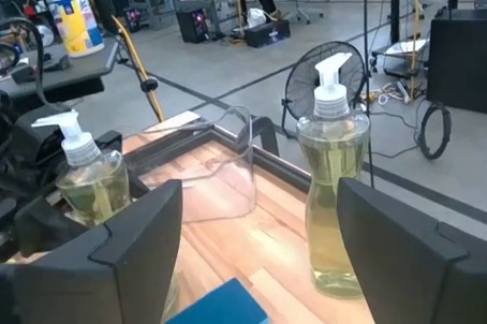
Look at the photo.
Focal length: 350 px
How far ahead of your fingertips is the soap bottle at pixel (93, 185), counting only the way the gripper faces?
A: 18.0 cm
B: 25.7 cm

A

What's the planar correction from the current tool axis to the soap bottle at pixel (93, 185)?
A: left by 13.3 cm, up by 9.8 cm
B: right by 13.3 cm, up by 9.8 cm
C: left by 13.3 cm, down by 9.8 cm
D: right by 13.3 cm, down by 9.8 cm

C

